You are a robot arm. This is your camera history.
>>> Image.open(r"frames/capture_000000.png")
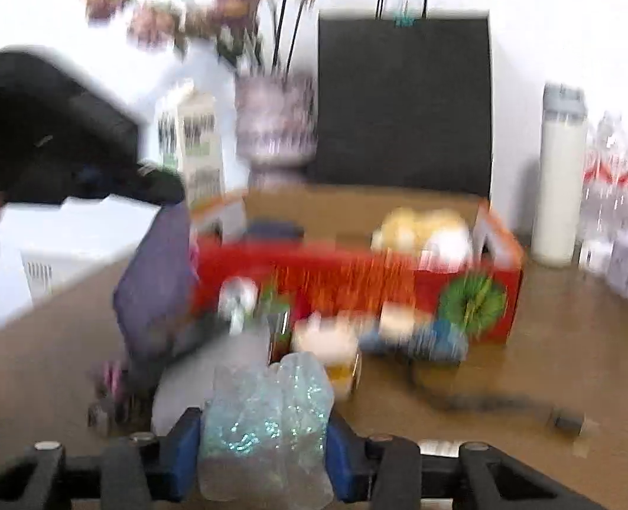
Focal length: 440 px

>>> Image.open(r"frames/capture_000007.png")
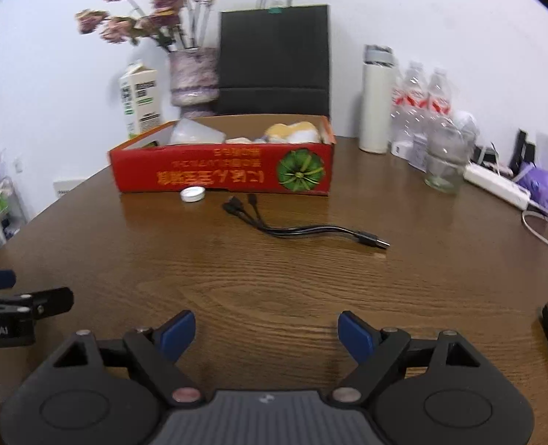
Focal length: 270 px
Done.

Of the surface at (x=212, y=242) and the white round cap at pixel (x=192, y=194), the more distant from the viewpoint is the white round cap at pixel (x=192, y=194).
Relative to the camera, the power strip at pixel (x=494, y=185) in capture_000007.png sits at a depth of 38.0 cm.
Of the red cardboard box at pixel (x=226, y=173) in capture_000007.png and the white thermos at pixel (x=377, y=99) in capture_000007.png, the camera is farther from the white thermos.
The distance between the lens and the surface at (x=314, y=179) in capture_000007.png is 33.7 cm.
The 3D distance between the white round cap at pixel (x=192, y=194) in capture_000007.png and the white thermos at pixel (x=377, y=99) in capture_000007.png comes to 39.8 cm.
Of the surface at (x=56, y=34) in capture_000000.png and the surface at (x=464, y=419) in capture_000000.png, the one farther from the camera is the surface at (x=56, y=34) in capture_000000.png.
